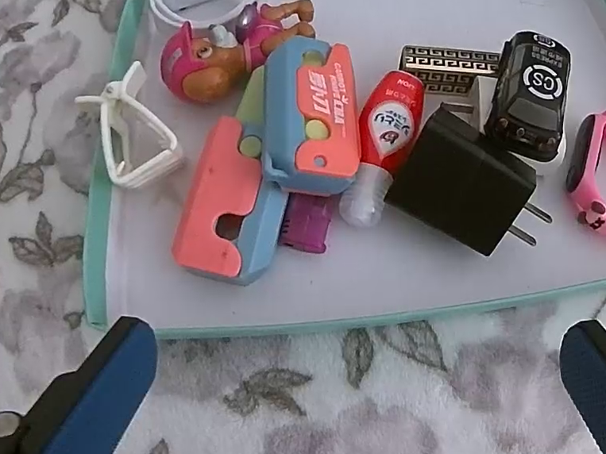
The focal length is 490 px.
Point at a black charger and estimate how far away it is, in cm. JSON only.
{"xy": [457, 182], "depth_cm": 18.8}
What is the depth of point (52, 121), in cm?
24.0
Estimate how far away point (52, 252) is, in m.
0.207
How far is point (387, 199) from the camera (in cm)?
20.0
